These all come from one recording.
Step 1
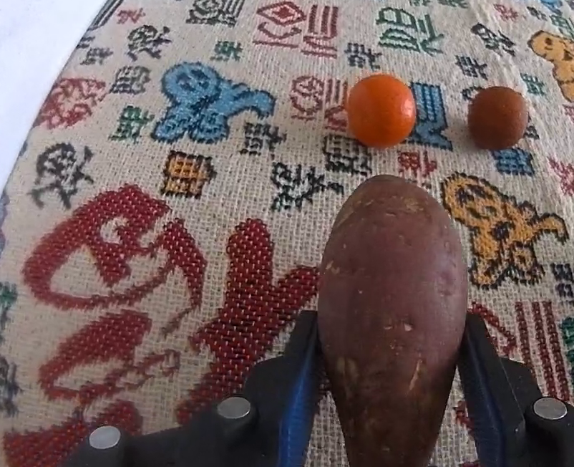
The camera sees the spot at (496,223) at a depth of 7 inches.
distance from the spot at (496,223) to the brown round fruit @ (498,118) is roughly 2 inches
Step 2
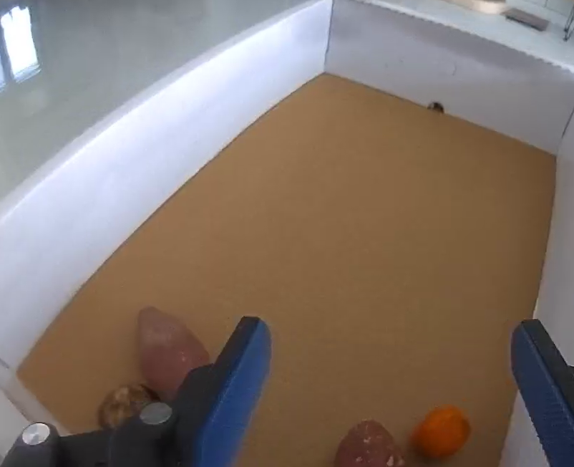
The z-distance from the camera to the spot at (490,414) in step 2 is 9 inches.
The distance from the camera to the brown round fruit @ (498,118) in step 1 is 7 inches.
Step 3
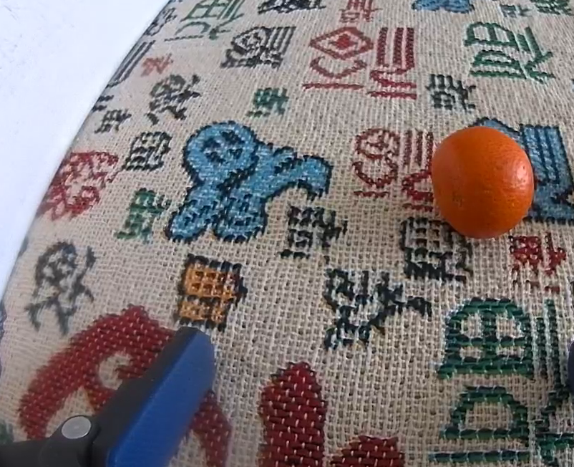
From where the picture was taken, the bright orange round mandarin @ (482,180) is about 4 inches away.
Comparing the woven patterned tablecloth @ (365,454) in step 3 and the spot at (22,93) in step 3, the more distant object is the spot at (22,93) in step 3.
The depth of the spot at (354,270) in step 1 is 4 inches.
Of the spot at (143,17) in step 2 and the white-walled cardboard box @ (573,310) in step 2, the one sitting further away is the spot at (143,17) in step 2.
